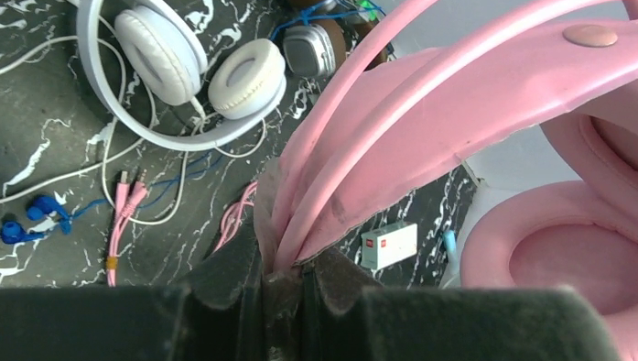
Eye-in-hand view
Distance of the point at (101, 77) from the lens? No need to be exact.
Approx. 30 cm.
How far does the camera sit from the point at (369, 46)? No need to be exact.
Approx. 10 cm.
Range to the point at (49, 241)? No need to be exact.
Approx. 34 cm.
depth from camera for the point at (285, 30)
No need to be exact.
Approx. 49 cm.
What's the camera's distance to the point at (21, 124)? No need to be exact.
Approx. 31 cm.
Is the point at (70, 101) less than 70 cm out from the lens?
Yes.
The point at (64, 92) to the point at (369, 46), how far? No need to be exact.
Approx. 33 cm.
